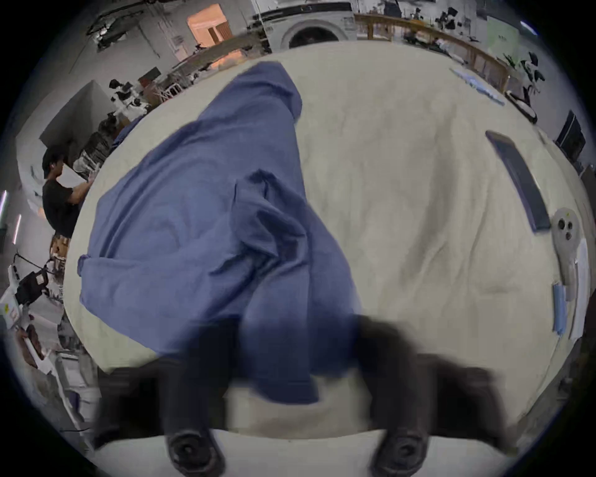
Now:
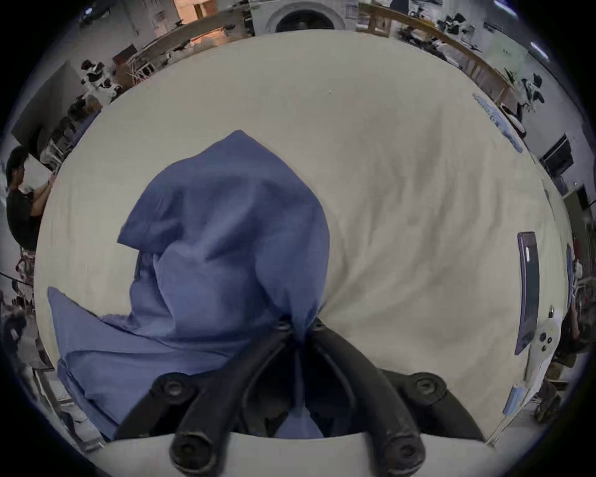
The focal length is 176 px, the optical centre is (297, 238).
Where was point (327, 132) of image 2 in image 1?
[319, 92]
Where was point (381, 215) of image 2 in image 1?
[350, 117]
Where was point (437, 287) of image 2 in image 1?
[401, 146]
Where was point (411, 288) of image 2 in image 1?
[377, 144]
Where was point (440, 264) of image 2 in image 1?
[400, 135]
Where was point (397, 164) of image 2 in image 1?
[363, 99]
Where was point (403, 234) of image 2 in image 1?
[367, 123]
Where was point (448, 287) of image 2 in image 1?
[413, 147]
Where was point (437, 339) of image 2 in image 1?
[416, 178]
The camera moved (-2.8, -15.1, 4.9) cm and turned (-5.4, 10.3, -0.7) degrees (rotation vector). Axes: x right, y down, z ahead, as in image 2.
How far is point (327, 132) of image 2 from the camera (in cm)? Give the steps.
Same point in image 1: (319, 92)
Lens distortion: too large to triangulate
Depth by eye ≈ 15.1 cm
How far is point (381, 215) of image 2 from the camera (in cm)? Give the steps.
Same point in image 1: (350, 117)
Lens distortion: too large to triangulate
Depth by eye ≈ 12.7 cm
